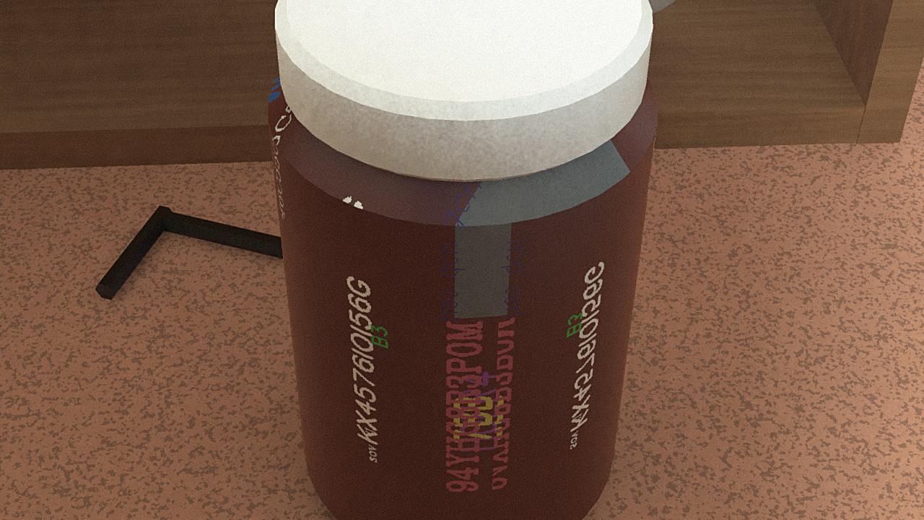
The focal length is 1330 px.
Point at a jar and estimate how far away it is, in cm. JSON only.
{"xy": [461, 246], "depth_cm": 20.8}
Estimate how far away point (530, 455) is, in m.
0.246
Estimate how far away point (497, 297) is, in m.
0.216
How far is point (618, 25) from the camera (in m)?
0.211
